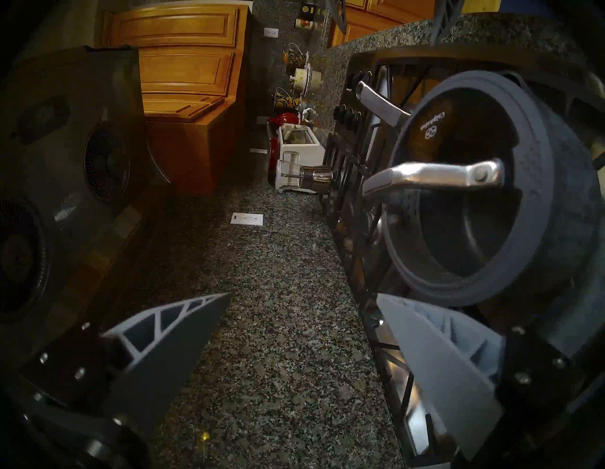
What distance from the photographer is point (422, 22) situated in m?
0.333

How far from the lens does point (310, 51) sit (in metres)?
1.521

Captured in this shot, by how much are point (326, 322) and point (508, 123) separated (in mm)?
515

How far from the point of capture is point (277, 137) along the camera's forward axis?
1.035m

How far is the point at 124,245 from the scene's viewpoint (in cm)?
55.5

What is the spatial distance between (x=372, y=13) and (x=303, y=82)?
63.7 centimetres

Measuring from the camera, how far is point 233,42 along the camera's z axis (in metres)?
1.337

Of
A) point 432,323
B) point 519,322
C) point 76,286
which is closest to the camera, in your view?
point 432,323

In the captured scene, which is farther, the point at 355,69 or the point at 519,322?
the point at 355,69

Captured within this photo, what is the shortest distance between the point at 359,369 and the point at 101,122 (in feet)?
2.742

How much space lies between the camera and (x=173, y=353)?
0.070 m

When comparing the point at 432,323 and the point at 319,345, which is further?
the point at 319,345

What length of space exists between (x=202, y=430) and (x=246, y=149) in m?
1.445

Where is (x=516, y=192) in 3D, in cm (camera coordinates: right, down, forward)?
(9.8, -2.0, 9.0)

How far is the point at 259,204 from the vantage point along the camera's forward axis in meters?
0.920

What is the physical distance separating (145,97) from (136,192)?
0.893 m

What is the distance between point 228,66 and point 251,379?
1694 mm

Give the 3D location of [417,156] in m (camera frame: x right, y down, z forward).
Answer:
(0.091, -0.062, 0.173)

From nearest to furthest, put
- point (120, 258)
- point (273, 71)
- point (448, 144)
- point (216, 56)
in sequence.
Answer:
point (448, 144), point (120, 258), point (216, 56), point (273, 71)

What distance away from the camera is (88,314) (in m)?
0.390

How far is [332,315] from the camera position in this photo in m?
0.552

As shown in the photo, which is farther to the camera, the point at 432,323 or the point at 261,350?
the point at 261,350

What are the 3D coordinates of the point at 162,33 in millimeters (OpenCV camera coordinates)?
(-927, -1339, 1204)
